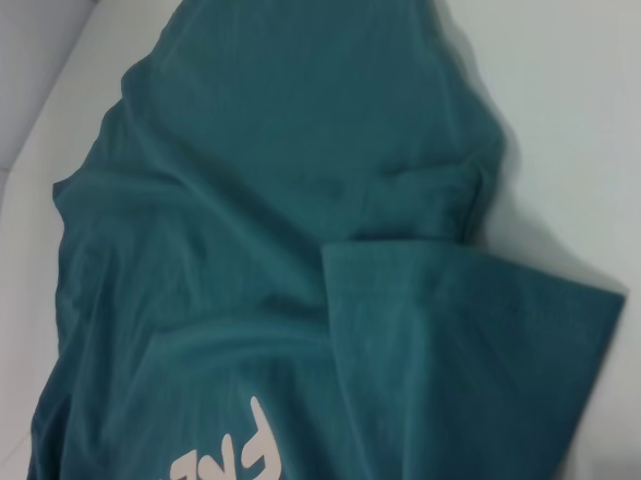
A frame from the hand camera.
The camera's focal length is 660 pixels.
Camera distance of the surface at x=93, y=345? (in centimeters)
Roughly 53.6 cm.
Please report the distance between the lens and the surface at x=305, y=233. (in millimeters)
Roughly 333 mm.
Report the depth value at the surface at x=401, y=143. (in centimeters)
Roughly 29.4 cm.
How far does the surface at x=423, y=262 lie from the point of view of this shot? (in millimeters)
Roughly 233 mm.
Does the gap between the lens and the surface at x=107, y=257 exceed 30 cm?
Yes.
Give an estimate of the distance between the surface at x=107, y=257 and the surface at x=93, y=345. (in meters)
Roughly 0.085 m.
